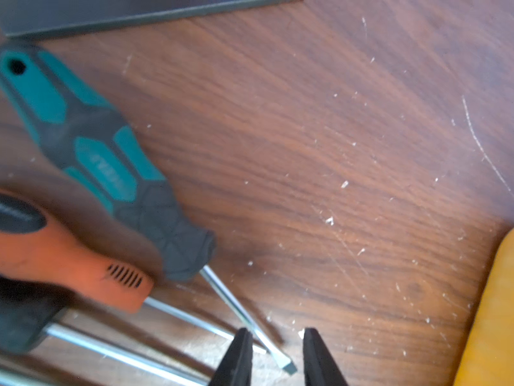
You point straight at the orange handle after moving 8.9 cm to the left and 4.4 cm up.
The left/right gap between the gripper fingers and the screwdriver located at column 80, row 132 measures 6.7 cm to the left.
The up/down move of the end effector in its own frame that lines it up with the screwdriver located at column 80, row 132 is 7.6 cm up.
The forward offset of the screwdriver located at column 80, row 132 from the gripper's fingertips along the tool axis is 1.5 cm.
